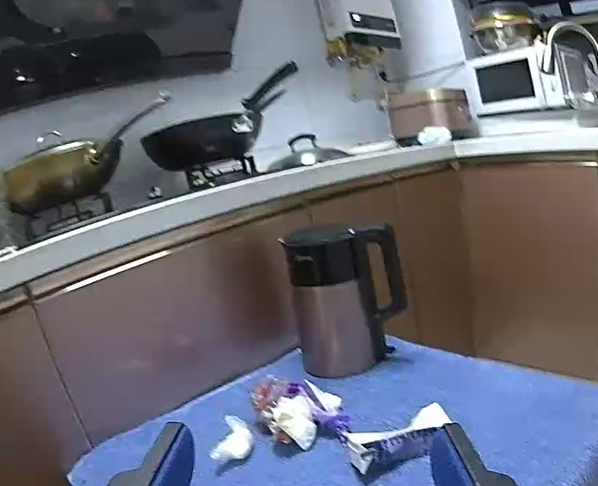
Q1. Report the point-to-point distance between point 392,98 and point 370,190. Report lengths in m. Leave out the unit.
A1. 0.82

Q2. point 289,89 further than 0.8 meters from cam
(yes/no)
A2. yes

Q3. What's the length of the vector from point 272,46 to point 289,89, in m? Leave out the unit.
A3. 0.18

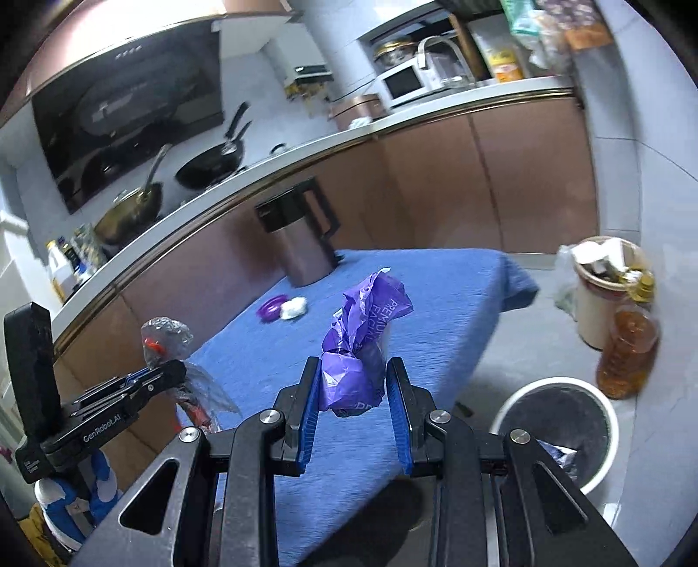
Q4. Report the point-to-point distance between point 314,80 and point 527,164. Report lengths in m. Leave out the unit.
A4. 1.37

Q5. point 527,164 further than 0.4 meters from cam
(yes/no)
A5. yes

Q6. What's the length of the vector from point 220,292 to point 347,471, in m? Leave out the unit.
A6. 0.61

